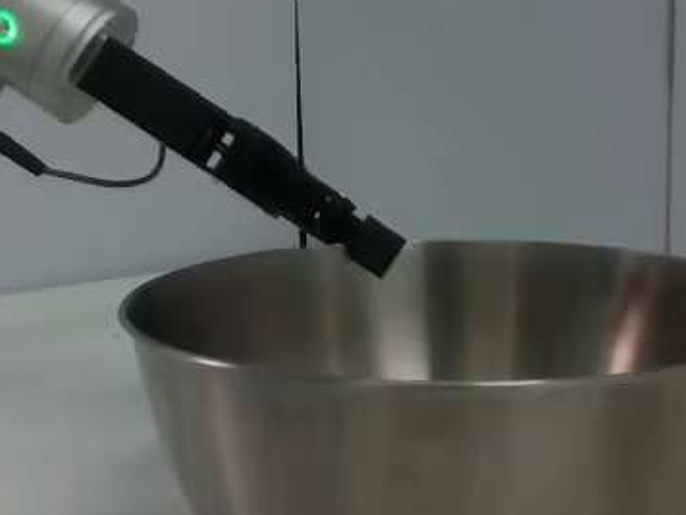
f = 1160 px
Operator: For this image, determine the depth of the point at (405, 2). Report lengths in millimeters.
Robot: approximately 907mm
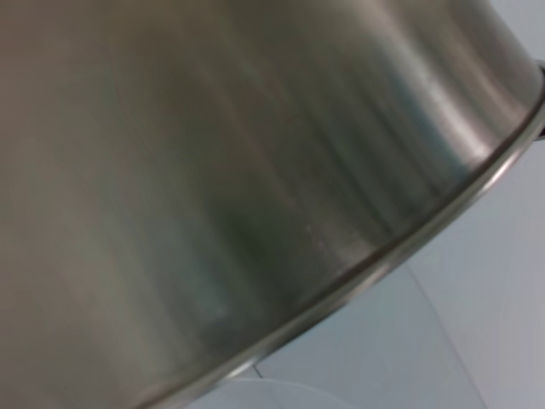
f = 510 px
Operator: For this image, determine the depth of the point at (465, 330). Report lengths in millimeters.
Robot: approximately 670mm
